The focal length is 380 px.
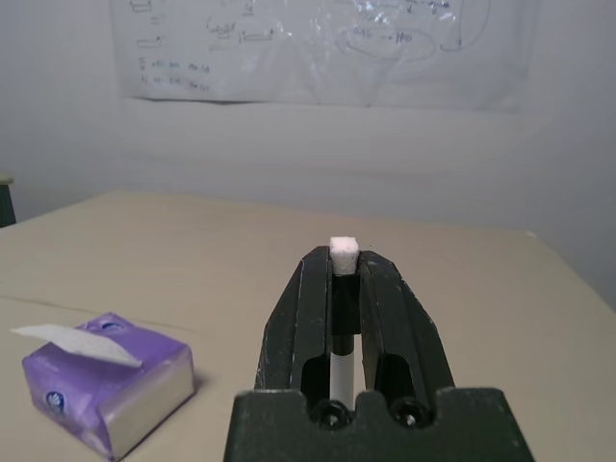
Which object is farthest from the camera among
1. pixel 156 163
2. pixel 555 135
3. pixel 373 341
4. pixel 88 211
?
pixel 156 163

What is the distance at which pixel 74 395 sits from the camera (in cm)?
31.4

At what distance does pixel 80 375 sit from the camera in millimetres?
325

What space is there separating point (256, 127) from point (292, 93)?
0.173 meters

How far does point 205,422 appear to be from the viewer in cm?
35.7

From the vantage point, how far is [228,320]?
0.524m

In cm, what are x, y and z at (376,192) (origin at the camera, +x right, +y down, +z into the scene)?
(25.0, -12.4, 132.6)

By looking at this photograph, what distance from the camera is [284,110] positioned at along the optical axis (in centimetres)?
128.1

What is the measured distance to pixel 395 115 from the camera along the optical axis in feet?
3.983

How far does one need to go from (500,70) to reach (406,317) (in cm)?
125.8

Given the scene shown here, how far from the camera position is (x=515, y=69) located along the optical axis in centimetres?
110.0

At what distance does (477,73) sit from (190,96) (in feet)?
3.115

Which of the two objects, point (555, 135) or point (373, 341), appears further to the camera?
point (555, 135)

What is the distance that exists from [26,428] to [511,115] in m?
1.308

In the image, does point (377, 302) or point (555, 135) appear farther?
point (555, 135)

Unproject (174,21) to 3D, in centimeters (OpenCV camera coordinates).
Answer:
(-43.8, -69.1, 124.9)

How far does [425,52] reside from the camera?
44.55 inches

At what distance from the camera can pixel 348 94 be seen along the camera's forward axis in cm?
122.2

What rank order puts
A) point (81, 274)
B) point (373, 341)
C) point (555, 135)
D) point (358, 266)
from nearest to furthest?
1. point (373, 341)
2. point (358, 266)
3. point (81, 274)
4. point (555, 135)

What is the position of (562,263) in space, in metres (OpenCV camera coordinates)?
(0.559, 0.076, 0.815)

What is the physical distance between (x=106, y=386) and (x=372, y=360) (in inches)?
12.32

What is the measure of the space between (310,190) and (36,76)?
1159mm

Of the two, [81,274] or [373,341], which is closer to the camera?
[373,341]
